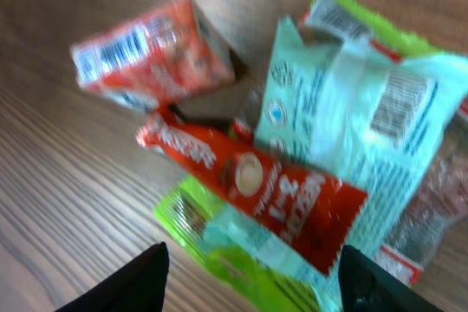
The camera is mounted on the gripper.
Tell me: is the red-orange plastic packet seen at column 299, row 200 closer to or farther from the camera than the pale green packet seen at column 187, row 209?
closer
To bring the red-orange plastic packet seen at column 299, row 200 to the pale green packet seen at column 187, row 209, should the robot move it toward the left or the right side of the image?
left
